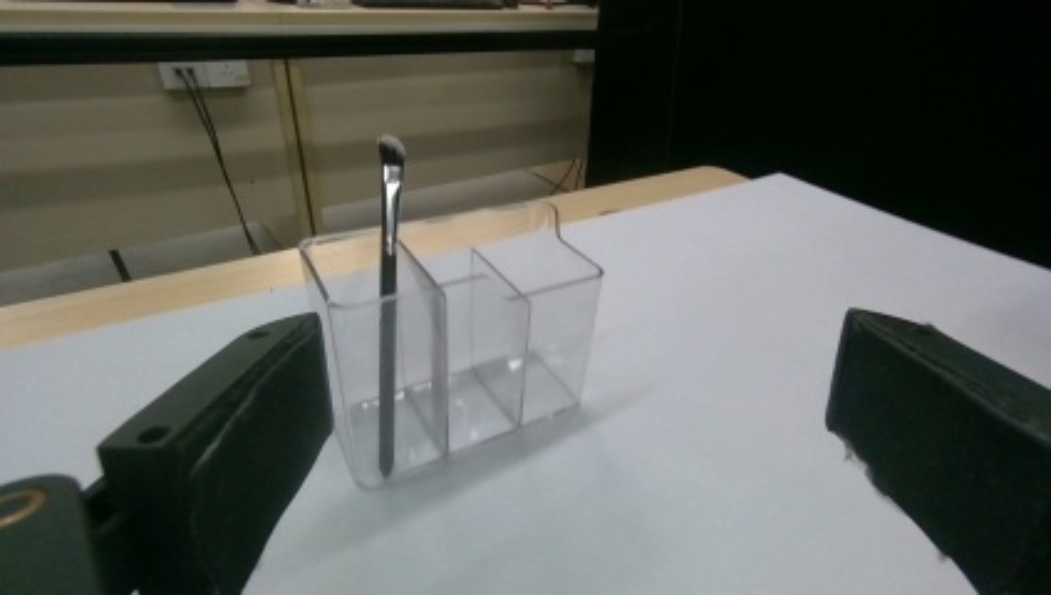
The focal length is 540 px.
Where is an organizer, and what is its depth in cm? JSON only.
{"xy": [494, 303], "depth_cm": 23.0}
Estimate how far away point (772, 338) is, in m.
0.371
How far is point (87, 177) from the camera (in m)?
1.153
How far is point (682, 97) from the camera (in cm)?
147.2
